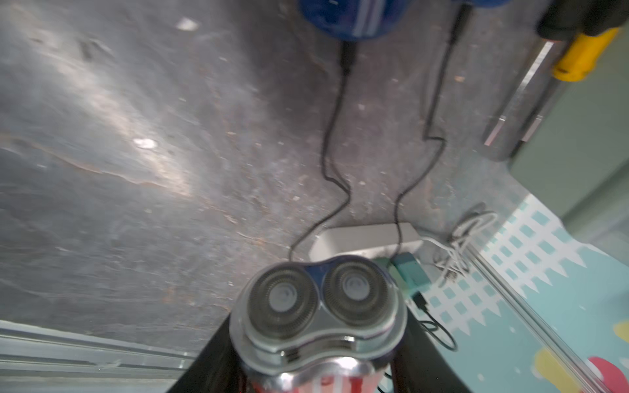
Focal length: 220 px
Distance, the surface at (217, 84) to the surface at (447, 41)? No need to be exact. 151 millimetres
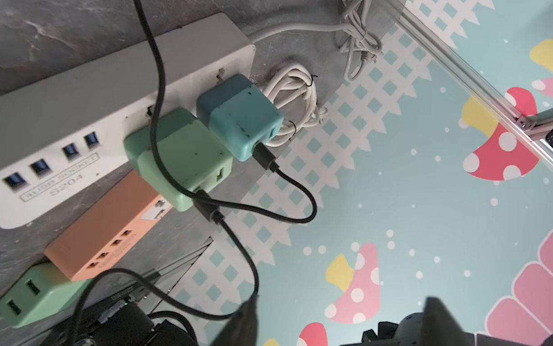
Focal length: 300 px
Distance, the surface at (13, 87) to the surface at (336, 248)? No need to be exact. 693 millimetres
